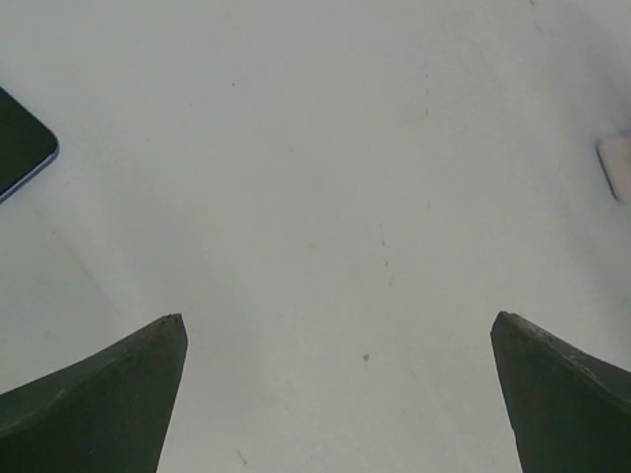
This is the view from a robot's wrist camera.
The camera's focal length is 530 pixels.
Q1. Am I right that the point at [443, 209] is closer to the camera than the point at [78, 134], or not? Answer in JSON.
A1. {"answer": false}

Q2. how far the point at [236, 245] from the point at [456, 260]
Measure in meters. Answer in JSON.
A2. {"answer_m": 0.175}

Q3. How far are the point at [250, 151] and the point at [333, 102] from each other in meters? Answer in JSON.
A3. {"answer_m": 0.083}

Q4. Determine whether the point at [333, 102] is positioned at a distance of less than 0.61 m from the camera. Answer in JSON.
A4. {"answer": true}

